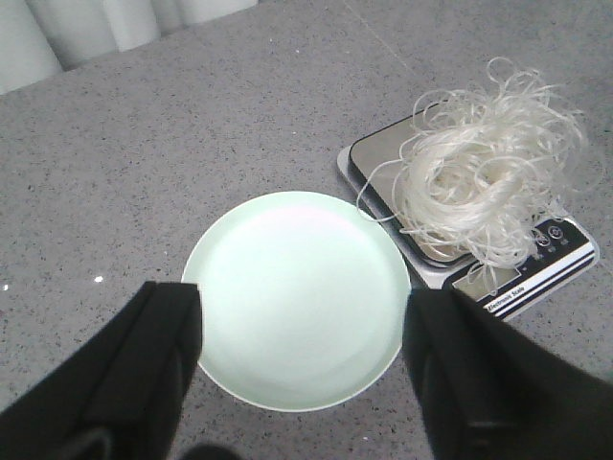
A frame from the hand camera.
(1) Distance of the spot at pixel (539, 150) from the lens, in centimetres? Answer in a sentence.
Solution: In this image, the depth of the spot at pixel (539, 150) is roughly 35.1 cm.
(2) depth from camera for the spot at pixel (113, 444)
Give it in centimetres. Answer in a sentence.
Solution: The z-distance from the camera to the spot at pixel (113, 444) is 6.9 cm.
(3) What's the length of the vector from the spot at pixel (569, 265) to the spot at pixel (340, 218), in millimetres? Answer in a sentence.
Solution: The real-world distance between the spot at pixel (569, 265) and the spot at pixel (340, 218) is approximately 192 mm.
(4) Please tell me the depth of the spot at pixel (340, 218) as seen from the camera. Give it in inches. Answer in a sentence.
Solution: Seen from the camera, the spot at pixel (340, 218) lies at a depth of 16.3 in.
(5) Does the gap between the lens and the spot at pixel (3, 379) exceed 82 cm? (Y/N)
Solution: N.
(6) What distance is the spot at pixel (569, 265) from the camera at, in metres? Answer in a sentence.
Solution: The depth of the spot at pixel (569, 265) is 0.390 m.
